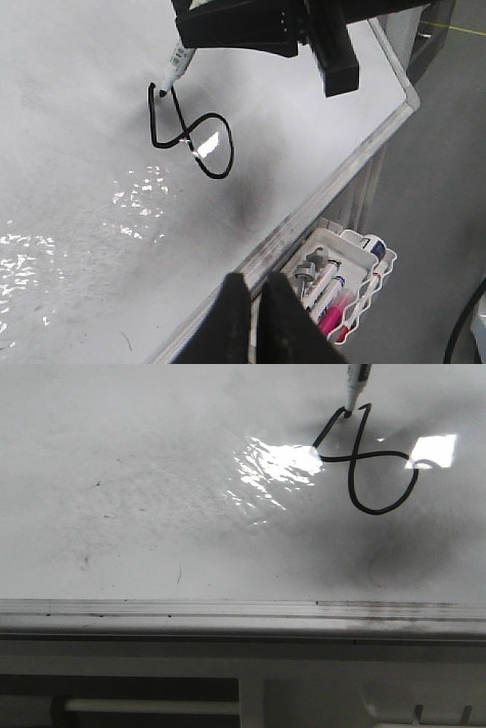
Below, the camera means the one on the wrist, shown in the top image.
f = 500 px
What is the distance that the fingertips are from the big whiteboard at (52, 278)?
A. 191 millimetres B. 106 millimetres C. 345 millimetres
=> A
